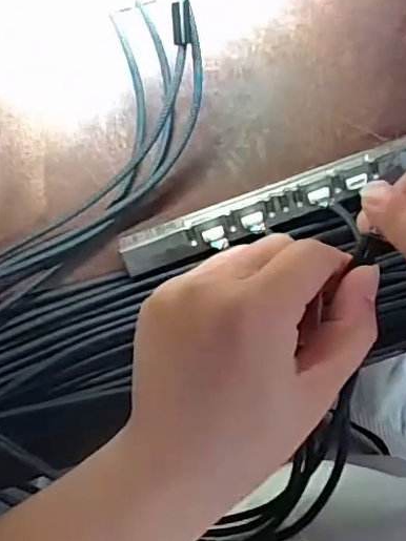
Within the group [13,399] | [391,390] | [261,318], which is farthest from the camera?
[391,390]

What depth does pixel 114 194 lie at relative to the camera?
1.030 feet

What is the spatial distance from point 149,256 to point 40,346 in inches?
3.04

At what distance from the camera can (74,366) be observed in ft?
1.04

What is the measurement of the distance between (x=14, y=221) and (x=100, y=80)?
88mm

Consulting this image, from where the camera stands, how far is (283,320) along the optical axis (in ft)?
0.67

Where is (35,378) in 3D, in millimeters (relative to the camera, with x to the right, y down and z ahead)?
(-89, 58, 314)

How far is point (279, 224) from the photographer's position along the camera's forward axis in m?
0.32

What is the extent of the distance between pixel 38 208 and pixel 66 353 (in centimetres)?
8.0

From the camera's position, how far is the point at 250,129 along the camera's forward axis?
0.32 metres

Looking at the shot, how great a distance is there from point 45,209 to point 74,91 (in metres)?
0.06

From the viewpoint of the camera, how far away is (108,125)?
0.31m

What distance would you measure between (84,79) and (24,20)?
43 mm

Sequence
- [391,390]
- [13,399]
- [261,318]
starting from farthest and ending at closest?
1. [391,390]
2. [13,399]
3. [261,318]

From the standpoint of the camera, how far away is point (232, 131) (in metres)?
0.32

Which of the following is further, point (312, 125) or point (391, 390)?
point (391, 390)

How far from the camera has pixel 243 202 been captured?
31.3cm

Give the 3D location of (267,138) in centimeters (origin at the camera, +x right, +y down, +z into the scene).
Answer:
(3.6, -7.3, 32.4)

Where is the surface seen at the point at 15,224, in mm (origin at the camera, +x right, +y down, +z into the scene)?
(-101, -25, 315)

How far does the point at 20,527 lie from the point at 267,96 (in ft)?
0.81

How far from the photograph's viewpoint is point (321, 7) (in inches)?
12.42

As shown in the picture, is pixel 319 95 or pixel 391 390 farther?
pixel 391 390
